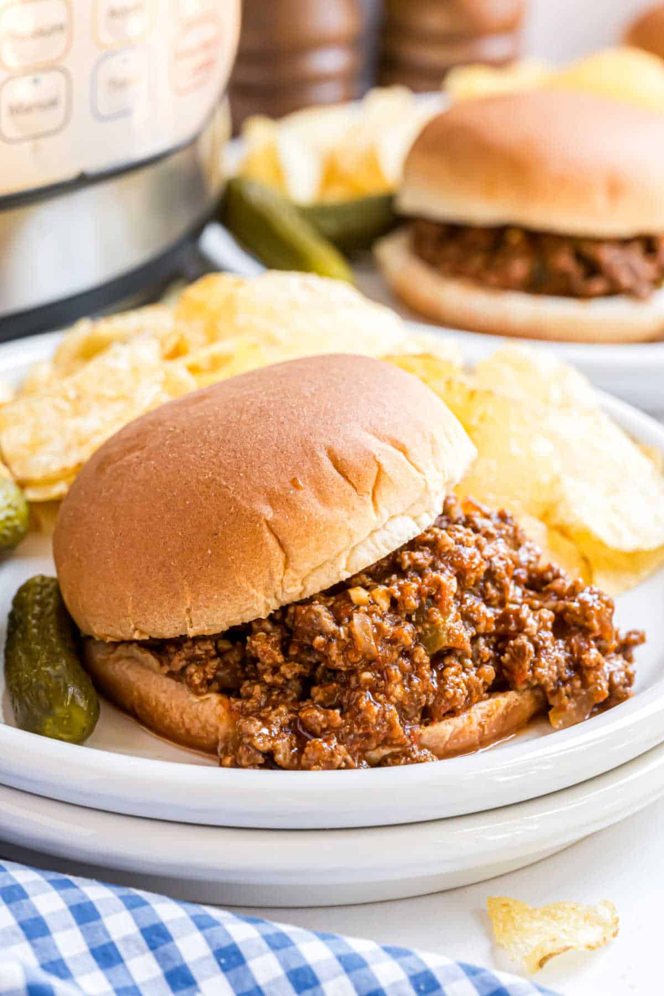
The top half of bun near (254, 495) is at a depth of 398 mm.
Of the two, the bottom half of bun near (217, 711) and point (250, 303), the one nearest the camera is the bottom half of bun near (217, 711).
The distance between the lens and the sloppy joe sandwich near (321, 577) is 397 mm.
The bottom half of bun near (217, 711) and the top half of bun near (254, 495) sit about 49 mm from each other.
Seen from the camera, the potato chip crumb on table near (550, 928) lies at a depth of 369 mm.
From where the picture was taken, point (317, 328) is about 521 mm away.
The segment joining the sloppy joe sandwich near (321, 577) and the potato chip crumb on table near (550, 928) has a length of 89 mm.
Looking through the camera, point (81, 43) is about 526 mm away.
